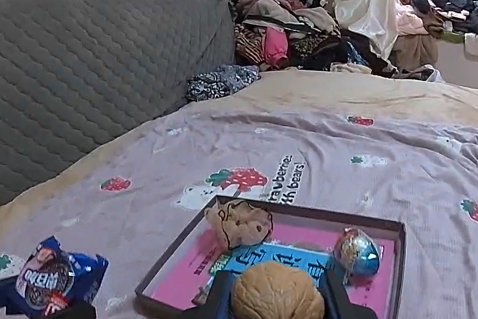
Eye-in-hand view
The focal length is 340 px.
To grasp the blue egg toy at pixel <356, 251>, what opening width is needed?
About 0.064 meters

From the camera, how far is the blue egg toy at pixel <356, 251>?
About 0.396 meters

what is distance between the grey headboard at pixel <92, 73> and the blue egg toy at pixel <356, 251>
About 0.944 meters

